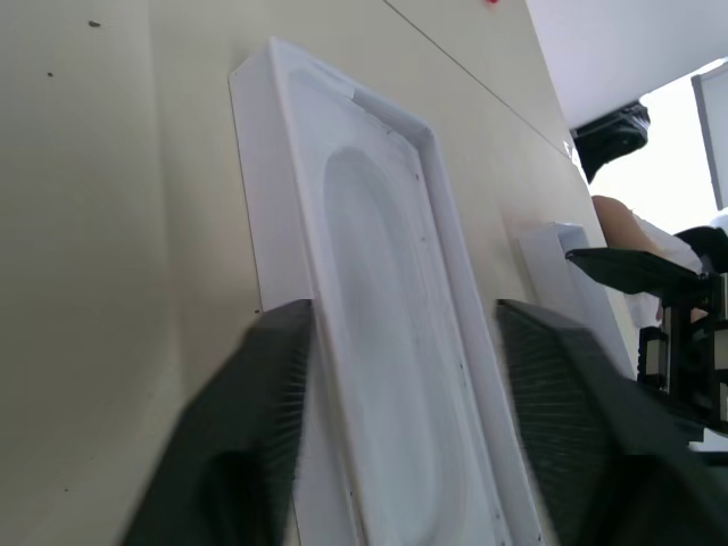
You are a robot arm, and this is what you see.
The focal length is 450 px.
Input: Camera-to-box at (257, 193) range? Use centimeters.
Output: 12.2 centimeters
Input: I'd like the distance from the camera to pixel (353, 454). Use centimeters.
Output: 9.7 centimeters
Input: how far away is pixel (102, 280) from the camera in this shot
Use centimeters.
Output: 8.9 centimeters
Input: Need depth of pixel (374, 72) from the camera. Use centimeters.
Output: 21.4 centimeters
